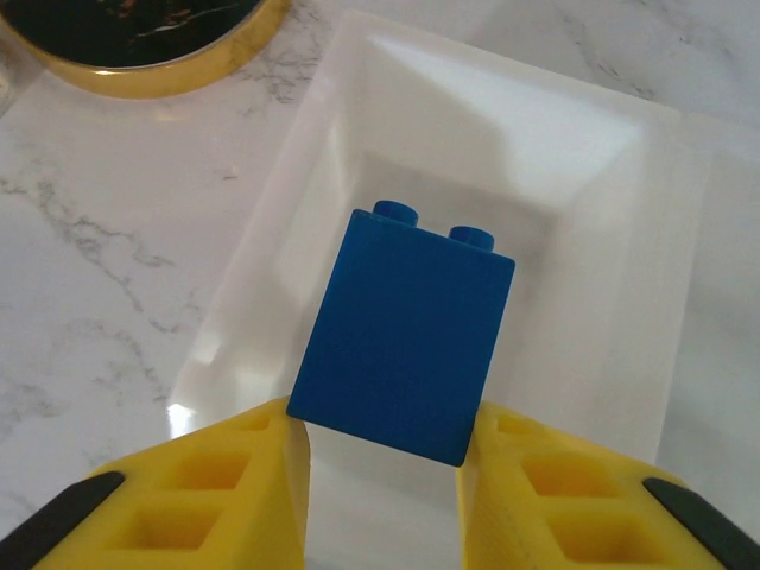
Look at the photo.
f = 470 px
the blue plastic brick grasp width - 0.032 m
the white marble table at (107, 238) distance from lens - 0.220 m
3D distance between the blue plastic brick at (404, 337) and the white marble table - 0.194 m
